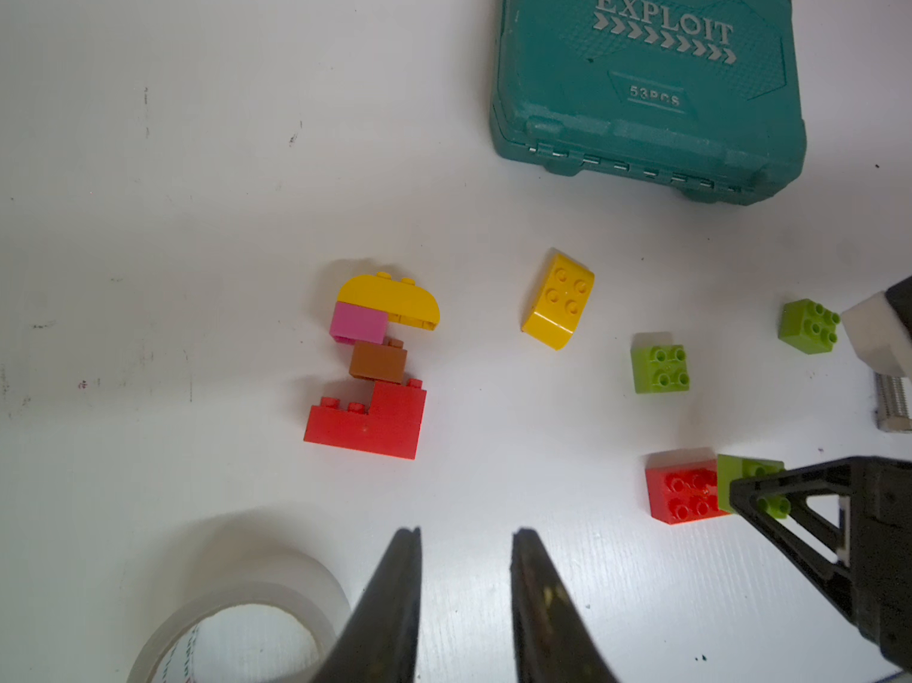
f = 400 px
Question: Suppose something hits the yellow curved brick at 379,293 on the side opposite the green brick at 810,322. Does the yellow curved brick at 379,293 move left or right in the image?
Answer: right

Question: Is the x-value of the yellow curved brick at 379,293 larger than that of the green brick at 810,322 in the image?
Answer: no

